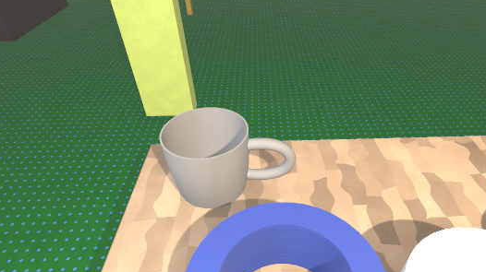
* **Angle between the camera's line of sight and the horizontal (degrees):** 37
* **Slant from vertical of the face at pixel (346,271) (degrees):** 1
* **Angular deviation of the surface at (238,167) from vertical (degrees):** 3
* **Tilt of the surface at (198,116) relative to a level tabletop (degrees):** 89
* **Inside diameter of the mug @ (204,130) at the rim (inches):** 2.7
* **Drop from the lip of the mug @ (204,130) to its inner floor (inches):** 2.3
